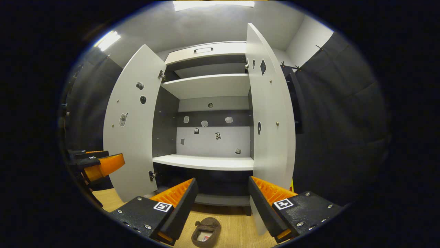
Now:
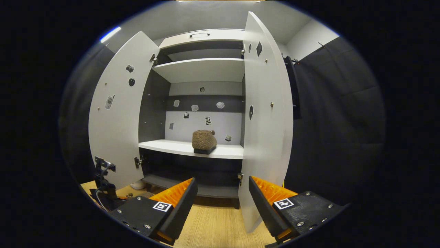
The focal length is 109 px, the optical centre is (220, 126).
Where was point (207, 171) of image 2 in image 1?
[218, 182]
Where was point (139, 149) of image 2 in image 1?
[153, 164]
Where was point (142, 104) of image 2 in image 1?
[154, 121]
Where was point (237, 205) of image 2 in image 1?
[249, 212]
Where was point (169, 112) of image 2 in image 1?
[180, 128]
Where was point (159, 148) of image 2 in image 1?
[171, 162]
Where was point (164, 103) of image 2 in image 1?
[174, 119]
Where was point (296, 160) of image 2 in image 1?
[305, 167]
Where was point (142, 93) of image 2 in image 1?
[153, 110]
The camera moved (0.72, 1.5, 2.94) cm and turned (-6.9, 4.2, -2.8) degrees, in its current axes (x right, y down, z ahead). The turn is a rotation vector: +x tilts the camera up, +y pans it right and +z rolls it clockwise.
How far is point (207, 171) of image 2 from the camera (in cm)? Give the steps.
Match in image 1: (218, 182)
Lens distortion: too large to triangulate
Estimated depth ≈ 58.7 cm
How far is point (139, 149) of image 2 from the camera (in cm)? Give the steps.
Match in image 1: (153, 164)
Lens distortion: too large to triangulate
Estimated depth ≈ 37.9 cm
